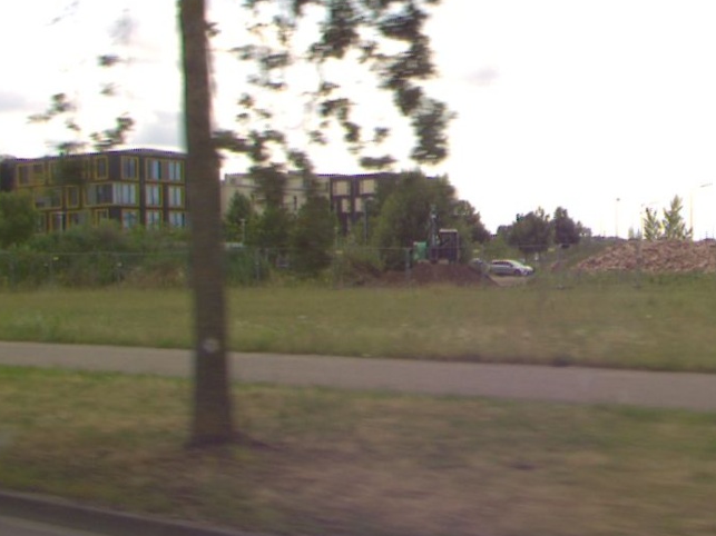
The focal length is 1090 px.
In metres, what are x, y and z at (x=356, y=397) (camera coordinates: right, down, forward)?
(0.02, 1.30, 11.51)

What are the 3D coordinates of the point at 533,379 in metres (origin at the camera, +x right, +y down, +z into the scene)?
(2.07, 1.27, 12.63)

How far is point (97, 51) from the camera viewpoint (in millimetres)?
10875

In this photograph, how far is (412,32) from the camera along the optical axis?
10296 mm

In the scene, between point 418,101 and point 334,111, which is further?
point 334,111

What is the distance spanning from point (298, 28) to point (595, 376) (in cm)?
506

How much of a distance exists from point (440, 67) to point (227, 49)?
242 centimetres

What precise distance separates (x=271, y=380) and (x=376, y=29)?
450cm

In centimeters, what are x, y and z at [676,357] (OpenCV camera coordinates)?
(395, 107, 1318)

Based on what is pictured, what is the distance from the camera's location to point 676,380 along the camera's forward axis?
39.6 ft

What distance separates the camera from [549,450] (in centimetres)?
828

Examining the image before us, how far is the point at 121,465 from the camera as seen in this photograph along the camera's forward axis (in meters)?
8.15

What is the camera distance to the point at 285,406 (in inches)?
443

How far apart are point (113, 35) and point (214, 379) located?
4258 millimetres

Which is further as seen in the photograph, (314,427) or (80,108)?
(80,108)

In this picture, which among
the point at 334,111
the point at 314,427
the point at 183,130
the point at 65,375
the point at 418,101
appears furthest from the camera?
the point at 65,375

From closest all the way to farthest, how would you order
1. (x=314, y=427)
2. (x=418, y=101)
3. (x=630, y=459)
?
(x=630, y=459) → (x=314, y=427) → (x=418, y=101)

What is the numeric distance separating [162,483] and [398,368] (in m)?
7.09

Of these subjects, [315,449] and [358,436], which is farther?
[358,436]

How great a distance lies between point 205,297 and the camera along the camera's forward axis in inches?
336

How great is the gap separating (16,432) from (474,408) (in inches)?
160

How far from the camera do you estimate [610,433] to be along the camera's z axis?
8.95 metres

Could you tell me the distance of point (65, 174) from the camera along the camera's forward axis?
35.4 ft
